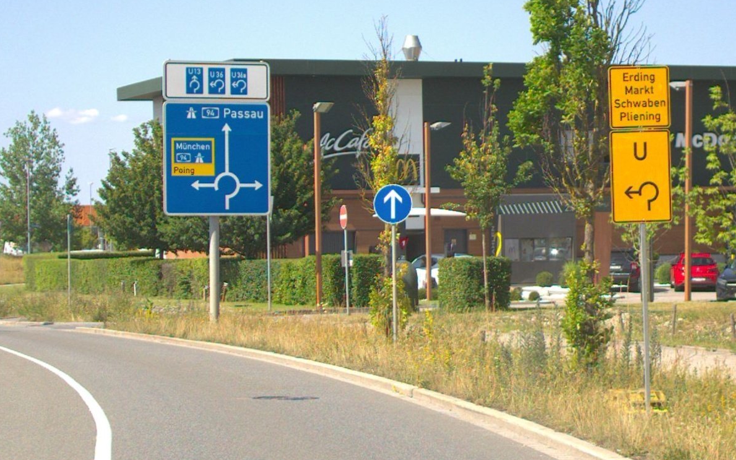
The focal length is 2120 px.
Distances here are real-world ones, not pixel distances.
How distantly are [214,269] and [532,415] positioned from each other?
54931mm

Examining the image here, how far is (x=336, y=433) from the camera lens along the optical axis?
19.3 meters

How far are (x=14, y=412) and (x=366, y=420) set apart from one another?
3.78 metres

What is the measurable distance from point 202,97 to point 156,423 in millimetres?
28936

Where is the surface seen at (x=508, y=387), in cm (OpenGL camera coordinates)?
(147, -164, -2215)

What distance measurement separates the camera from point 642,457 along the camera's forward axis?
1566cm

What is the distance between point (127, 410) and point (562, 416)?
194 inches

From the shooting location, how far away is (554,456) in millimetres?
17073

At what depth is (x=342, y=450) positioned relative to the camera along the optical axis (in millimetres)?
17468

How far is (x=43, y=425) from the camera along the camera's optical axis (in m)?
20.1

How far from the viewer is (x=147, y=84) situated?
48.3m

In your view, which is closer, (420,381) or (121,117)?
(420,381)

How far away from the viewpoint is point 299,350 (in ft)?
116

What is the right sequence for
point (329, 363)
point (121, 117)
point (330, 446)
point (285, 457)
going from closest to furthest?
point (285, 457)
point (330, 446)
point (329, 363)
point (121, 117)

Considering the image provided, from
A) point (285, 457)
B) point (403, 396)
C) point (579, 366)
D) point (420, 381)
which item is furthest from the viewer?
point (420, 381)

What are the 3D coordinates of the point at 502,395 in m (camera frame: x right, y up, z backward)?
(1.40, -1.72, -22.08)

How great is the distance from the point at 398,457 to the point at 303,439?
1815 mm

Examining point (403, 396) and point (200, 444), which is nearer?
point (200, 444)

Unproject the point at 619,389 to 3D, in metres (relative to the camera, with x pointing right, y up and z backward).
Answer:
(2.58, -1.61, -21.67)

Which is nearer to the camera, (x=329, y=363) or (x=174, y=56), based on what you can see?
(x=329, y=363)

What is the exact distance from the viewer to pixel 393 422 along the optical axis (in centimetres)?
2057

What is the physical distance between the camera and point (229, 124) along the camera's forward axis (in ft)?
160

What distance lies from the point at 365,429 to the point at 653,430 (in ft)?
12.3
